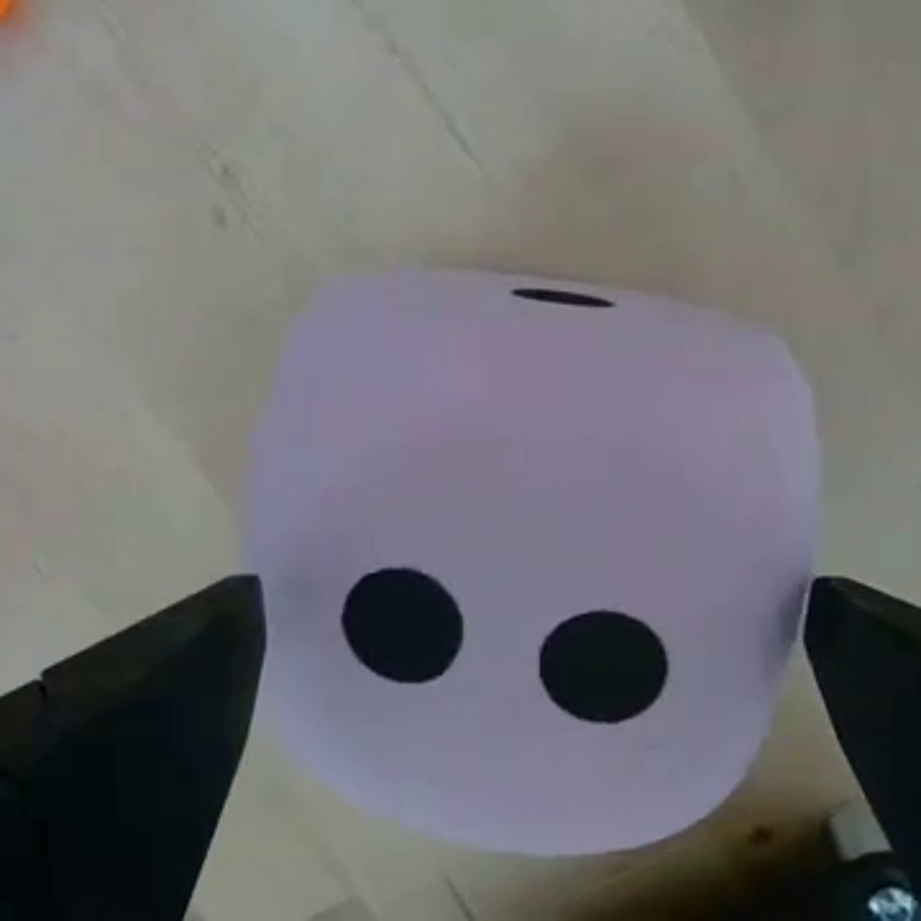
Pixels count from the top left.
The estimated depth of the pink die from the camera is 4.7 in.
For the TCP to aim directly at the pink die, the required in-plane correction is 0.1 in to the right and 0.5 in up.
